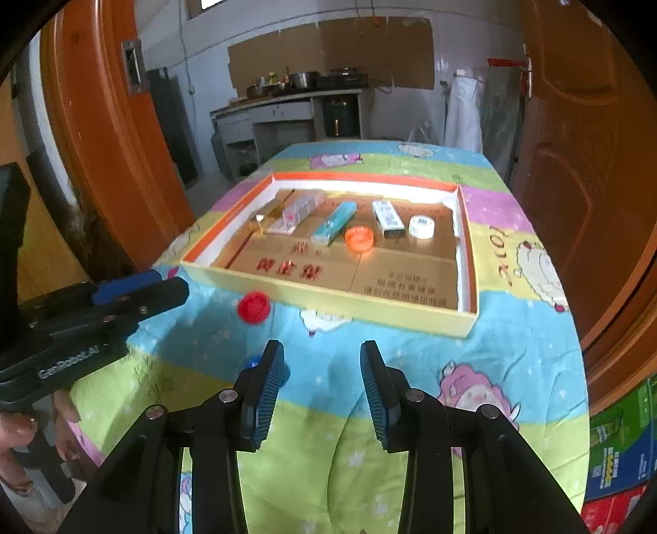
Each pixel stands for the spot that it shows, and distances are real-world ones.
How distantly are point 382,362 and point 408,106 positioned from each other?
2.133 m

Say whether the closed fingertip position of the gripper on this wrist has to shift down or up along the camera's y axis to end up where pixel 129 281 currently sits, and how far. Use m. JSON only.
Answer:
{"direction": "up", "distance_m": 0.036}

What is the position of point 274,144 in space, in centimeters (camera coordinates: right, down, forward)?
(-41.3, -115.5, 189.7)

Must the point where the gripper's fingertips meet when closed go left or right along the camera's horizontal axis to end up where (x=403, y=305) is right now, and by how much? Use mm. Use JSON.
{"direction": "right", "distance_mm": 57}

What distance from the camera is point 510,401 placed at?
139 millimetres

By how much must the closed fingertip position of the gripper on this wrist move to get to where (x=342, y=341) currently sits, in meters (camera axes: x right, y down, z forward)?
(0.014, 0.012, 0.071)

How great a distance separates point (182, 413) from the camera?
69 mm

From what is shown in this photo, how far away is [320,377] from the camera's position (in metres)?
0.181

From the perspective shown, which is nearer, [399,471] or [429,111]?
[399,471]

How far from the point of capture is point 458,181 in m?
0.387

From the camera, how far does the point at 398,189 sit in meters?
0.339

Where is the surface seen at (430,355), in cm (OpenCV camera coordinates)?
(8.3, 5.8, 18.0)

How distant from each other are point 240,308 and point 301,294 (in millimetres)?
66

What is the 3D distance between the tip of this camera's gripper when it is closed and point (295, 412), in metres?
0.070

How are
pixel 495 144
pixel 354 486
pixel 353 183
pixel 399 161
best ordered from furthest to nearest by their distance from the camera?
pixel 495 144
pixel 399 161
pixel 353 183
pixel 354 486

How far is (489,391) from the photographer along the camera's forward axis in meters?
0.149

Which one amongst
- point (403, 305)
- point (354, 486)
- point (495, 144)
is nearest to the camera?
point (354, 486)

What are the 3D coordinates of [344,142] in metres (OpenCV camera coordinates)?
(0.055, -0.365, 0.596)

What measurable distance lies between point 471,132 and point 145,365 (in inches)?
61.37

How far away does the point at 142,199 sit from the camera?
0.283 m

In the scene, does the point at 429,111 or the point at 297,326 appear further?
the point at 429,111

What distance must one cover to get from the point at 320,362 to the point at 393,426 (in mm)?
125

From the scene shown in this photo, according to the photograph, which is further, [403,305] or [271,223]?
[271,223]

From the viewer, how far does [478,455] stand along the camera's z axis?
5.2cm

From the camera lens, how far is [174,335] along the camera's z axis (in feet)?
0.731

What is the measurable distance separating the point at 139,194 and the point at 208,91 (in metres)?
2.584

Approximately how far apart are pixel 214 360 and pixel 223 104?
2.700 meters
